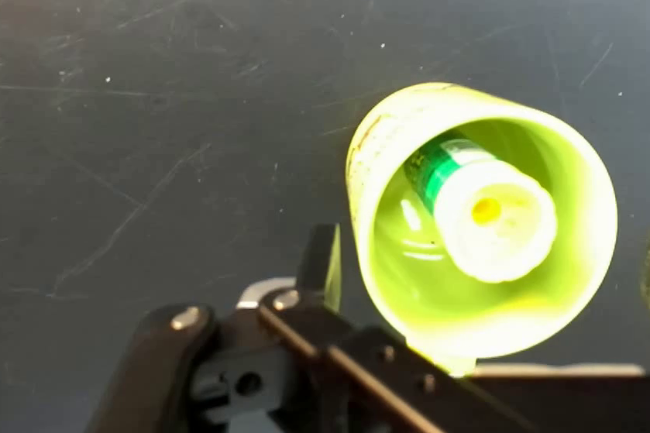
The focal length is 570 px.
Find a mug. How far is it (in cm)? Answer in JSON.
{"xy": [579, 256], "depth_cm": 19.0}
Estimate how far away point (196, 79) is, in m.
0.25
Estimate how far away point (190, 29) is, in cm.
24.6
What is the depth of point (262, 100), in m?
0.26
